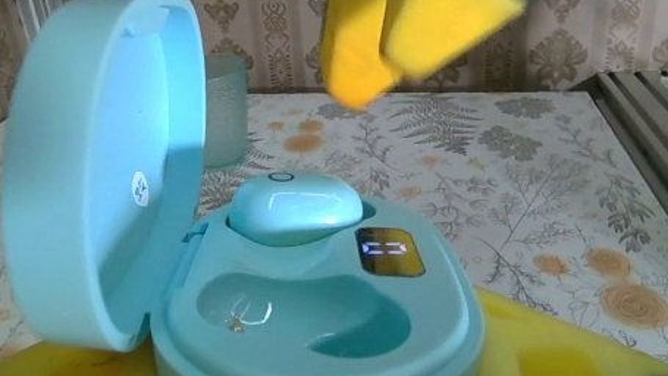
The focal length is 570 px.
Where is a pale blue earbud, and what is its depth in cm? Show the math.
Pixel: (284, 209)
Opposite edges: (229, 209), (363, 209)
Size in the image = 363 - 229 = 134 px
Real size: about 2.1 cm
Distance = focal length * real size / size in the image = 570 * 2.1 / 134 = 8.9 cm
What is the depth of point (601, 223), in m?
0.427
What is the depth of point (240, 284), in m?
0.071
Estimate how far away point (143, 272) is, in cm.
7.6
